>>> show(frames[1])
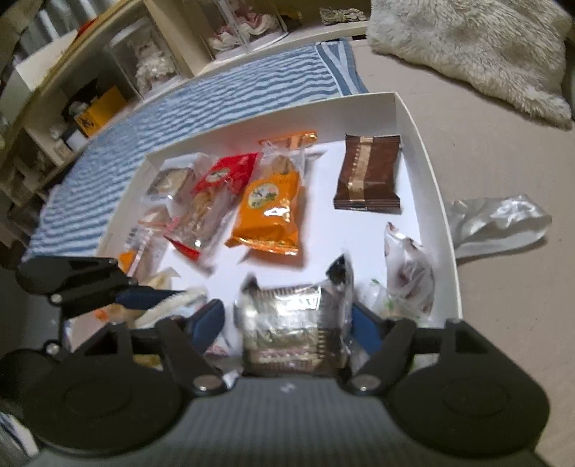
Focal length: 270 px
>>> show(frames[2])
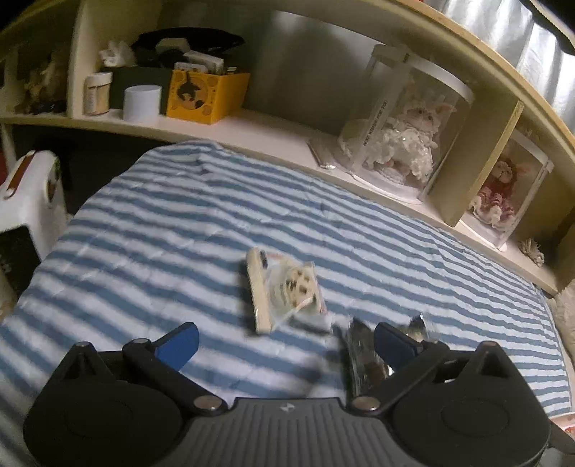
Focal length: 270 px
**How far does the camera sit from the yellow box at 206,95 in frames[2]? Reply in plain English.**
35.4 centimetres or so.

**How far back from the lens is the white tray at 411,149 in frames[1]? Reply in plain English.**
Looks like 19.3 centimetres.

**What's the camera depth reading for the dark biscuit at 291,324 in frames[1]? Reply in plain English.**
Estimated at 12.7 centimetres.

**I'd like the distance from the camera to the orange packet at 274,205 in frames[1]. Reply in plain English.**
Close to 20.4 centimetres.

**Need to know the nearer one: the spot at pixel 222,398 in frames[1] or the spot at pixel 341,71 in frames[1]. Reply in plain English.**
The closer one is the spot at pixel 222,398 in frames[1].

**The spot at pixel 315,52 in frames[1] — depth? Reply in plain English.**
Close to 38.5 centimetres.

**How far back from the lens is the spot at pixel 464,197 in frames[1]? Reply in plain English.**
Maybe 19.6 centimetres.

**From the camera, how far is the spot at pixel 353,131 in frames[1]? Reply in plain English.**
That's 25.0 centimetres.

